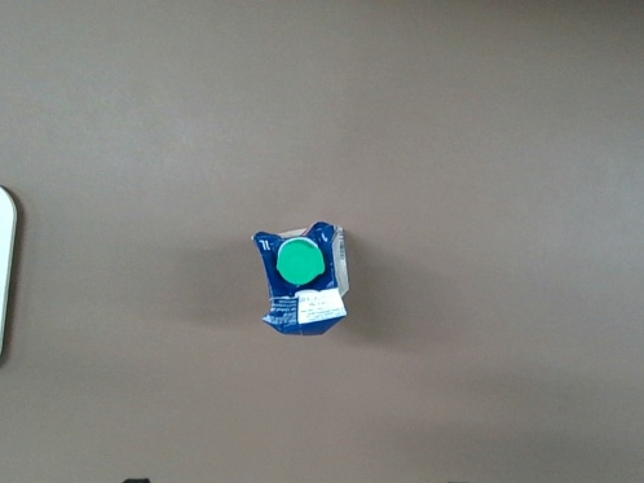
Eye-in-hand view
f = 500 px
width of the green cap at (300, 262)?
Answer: I'd say 1.3 in.
